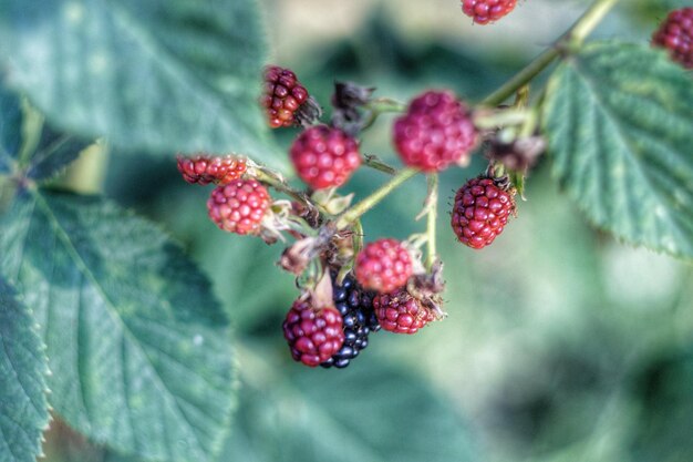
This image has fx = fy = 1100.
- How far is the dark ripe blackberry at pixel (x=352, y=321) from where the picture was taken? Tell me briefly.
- Its depth is about 249 millimeters.
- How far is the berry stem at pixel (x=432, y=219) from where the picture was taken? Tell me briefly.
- Its depth is about 228 millimeters.
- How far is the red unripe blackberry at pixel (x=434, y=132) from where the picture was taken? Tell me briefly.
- Its depth is about 201 millimeters.
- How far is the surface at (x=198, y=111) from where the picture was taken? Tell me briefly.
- Its depth is about 185 millimeters.
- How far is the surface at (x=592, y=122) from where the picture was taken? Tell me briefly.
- Its depth is about 209 millimeters.
